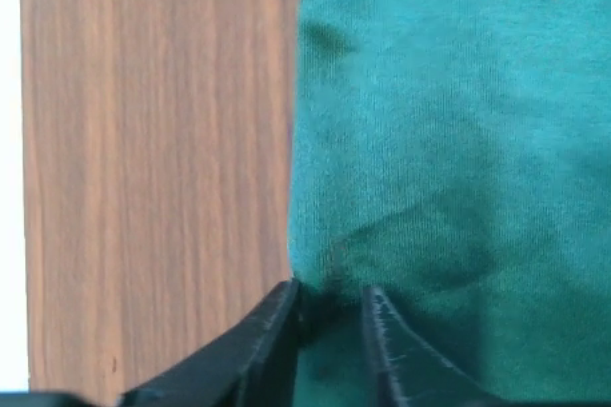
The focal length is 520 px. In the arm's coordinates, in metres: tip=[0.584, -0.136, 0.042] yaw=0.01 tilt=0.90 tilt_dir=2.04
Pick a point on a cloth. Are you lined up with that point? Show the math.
Cloth: pixel (535, 114)
Spot straight below the gripper: (334, 295)
Gap right in the image: about 0.052 m
Gap up in the image: about 0.050 m
Image right, in the arm's axes = (cos(yaw), sin(yaw)) = (cos(0.01), sin(0.01)) = (1.000, 0.010)
Image up, in the arm's axes = (-sin(yaw), cos(yaw)) = (-0.010, 1.000)
Move = gap right * image right + gap up * image up = 0.052 * (1.000, 0.010) + 0.050 * (-0.010, 1.000) = (0.051, 0.051) m
Goal = tip + move = (0.584, -0.136) + (0.051, 0.051) = (0.635, -0.085) m
Distance to move = sqrt(0.051^2 + 0.051^2) = 0.072 m
Lined up (within 0.02 m)? 0.072 >= 0.02, so no
